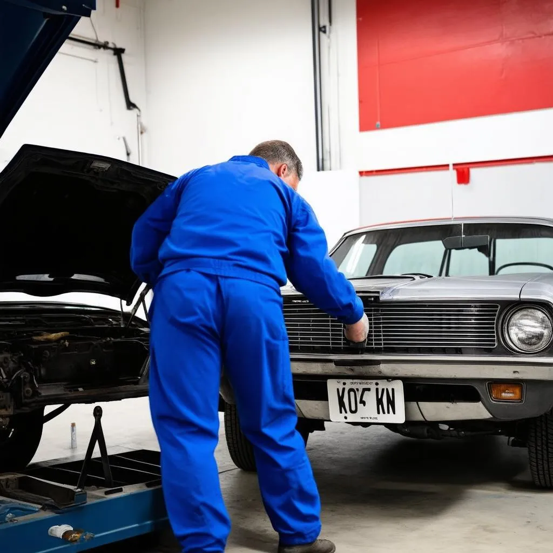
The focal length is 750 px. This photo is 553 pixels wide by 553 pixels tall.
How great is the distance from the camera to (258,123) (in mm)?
11039

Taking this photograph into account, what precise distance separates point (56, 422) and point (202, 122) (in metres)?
6.69

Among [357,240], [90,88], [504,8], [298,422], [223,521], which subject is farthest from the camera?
[90,88]

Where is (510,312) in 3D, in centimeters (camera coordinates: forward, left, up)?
(335, -104, -16)

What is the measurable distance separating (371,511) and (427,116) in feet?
22.4

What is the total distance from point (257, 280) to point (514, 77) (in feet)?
23.5

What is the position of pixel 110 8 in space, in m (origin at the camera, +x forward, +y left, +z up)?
(12.04, 2.66, 4.30)

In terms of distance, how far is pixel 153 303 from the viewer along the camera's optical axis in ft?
9.28

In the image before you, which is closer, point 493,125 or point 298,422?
point 298,422

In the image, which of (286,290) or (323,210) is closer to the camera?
(286,290)

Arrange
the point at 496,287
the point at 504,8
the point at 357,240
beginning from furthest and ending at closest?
the point at 504,8 > the point at 357,240 > the point at 496,287

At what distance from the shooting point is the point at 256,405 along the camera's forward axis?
2.74 m

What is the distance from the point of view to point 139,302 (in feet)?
12.3

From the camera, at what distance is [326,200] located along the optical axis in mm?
9977

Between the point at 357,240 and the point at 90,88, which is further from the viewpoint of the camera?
the point at 90,88

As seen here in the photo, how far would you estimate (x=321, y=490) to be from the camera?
12.9 ft

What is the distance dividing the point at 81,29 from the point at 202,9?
189cm

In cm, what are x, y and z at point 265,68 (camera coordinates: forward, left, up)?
(1095, 15, 304)

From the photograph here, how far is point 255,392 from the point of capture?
2736 mm

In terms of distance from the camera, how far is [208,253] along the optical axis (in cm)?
270

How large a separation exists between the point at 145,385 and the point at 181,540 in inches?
39.0

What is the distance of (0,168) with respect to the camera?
1066 centimetres

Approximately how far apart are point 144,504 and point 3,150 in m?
8.43
